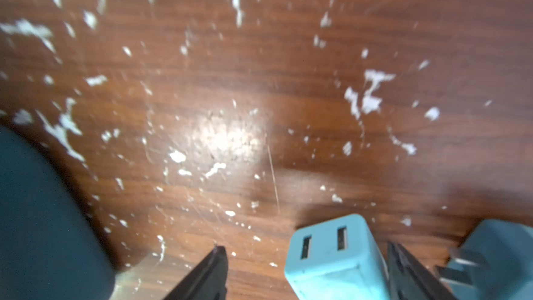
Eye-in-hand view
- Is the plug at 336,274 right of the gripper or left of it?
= right
